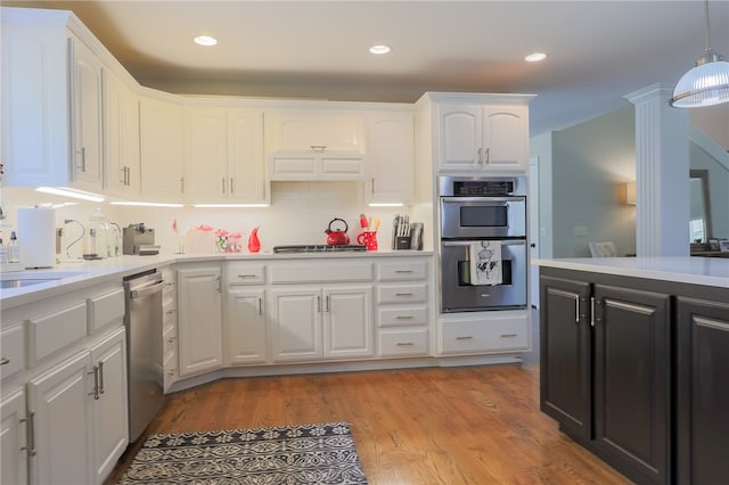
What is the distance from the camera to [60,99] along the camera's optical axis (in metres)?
2.31

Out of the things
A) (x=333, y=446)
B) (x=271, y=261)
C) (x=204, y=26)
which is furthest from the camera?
(x=271, y=261)

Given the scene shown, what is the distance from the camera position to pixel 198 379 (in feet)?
11.2

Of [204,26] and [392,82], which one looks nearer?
[204,26]

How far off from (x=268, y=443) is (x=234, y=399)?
789mm

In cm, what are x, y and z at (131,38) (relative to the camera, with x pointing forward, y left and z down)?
(309, 153, -134)

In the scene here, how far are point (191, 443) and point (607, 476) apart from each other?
1971 mm

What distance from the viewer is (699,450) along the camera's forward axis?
1.61 metres

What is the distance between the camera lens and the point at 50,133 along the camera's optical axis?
7.58ft

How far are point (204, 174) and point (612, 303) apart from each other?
3030mm

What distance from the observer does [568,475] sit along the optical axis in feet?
6.73

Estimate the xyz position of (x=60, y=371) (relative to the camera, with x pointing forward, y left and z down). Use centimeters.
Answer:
(151, 97, 41)

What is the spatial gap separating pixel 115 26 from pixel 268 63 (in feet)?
3.47

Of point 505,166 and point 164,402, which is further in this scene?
point 505,166

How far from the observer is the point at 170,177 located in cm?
364

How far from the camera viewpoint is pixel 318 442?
2404 mm

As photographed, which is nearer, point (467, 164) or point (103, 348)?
point (103, 348)

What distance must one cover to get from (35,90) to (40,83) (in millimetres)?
40

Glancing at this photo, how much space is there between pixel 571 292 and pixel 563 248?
388 cm

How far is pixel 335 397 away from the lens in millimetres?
3092

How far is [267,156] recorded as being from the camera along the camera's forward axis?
379 cm

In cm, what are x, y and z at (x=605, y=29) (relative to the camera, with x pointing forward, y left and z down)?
(307, -158, -140)

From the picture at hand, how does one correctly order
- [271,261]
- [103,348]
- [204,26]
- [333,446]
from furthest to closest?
[271,261]
[204,26]
[333,446]
[103,348]
